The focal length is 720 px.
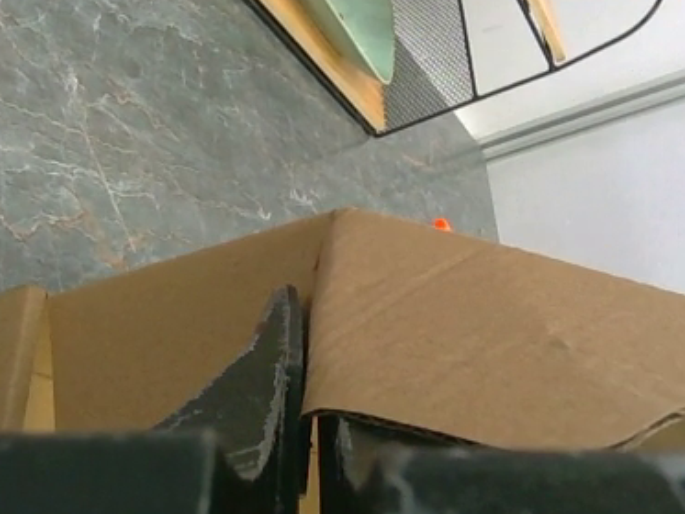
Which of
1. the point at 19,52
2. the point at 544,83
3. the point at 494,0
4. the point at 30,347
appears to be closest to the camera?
the point at 30,347

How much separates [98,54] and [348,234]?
252 millimetres

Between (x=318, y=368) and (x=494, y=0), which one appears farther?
(x=494, y=0)

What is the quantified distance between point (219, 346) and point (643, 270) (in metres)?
0.80

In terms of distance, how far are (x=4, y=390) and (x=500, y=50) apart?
29.89 inches

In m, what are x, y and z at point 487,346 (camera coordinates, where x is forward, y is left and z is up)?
(0.105, -0.021, -0.013)

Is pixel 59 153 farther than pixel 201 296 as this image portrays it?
Yes

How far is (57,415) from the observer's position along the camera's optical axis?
0.592 ft

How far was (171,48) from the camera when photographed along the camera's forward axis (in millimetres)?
379

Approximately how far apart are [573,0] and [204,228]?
577mm

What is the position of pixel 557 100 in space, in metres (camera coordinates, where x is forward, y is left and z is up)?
(0.927, -0.277, 0.203)

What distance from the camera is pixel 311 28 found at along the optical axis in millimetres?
515

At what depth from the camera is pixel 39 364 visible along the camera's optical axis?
18.5 centimetres

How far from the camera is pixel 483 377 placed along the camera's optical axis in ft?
0.33

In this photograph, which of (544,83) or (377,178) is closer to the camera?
(377,178)

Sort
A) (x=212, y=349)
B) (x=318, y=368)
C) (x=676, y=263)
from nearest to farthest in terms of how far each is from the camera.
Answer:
1. (x=318, y=368)
2. (x=212, y=349)
3. (x=676, y=263)

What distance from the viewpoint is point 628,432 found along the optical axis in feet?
0.33

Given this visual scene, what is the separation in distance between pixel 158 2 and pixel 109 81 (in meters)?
0.08

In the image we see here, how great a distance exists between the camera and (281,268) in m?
0.15

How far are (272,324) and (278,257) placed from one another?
26 millimetres

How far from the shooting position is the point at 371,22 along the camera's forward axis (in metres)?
0.58

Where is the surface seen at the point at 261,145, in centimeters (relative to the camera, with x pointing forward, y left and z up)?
(44.0, 5.0, 6.9)

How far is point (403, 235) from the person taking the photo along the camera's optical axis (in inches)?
4.72
